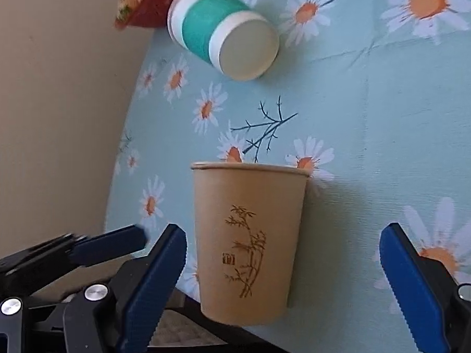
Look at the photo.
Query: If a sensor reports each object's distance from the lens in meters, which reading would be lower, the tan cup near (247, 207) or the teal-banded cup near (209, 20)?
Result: The tan cup.
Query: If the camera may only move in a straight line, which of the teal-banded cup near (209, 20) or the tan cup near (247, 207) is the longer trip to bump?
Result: The teal-banded cup.
